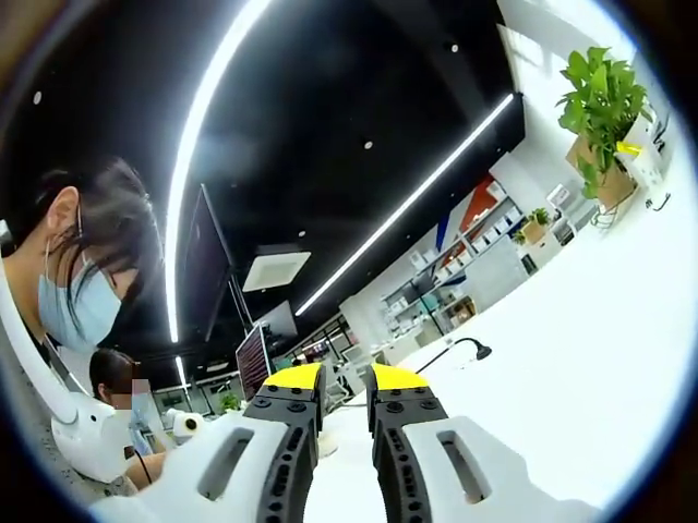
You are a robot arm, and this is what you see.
the surface at (x=320, y=148) z-depth (metres):
2.17
the surface at (x=271, y=162) z-depth (metres):
2.03
the surface at (x=420, y=283) z-depth (metres):
3.98
the surface at (x=412, y=235) z-depth (metres):
5.11
the surface at (x=160, y=350) z-depth (metres):
3.46
the surface at (x=448, y=291) z-depth (metres):
5.08
the surface at (x=160, y=350) distance from the surface at (x=320, y=148) (metres):
5.04
the surface at (x=394, y=281) depth (metres):
5.36
